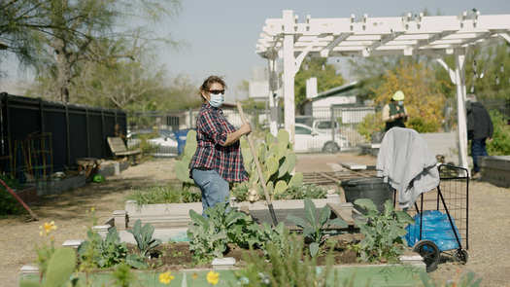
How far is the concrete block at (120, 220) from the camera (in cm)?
615.6
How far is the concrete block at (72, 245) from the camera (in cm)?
416.4
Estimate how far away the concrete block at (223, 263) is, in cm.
372.9
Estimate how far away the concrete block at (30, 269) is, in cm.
363.9
